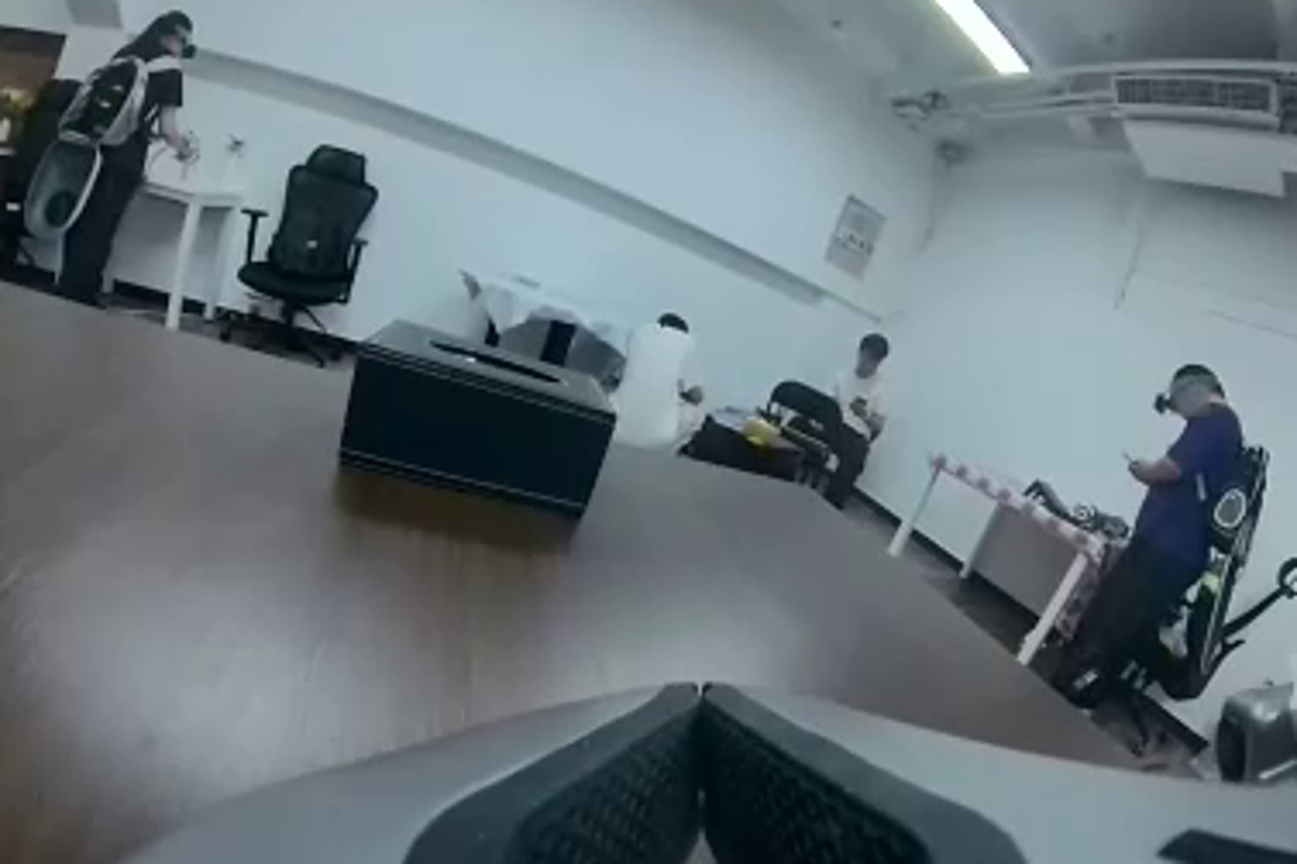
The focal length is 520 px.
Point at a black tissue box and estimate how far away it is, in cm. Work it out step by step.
Pixel: (445, 411)
Opposite edges: (353, 388), (608, 445)
Size in pixels = √((608 − 353)² + (445 − 388)²) = 261 px
Physical size ≈ 21.9 cm
Distance from the camera = focal length × physical size / size in pixels = 520 × 21.9 / 261 = 43.6 cm
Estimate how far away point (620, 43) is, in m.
3.06
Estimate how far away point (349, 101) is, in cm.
258.8
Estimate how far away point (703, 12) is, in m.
3.17
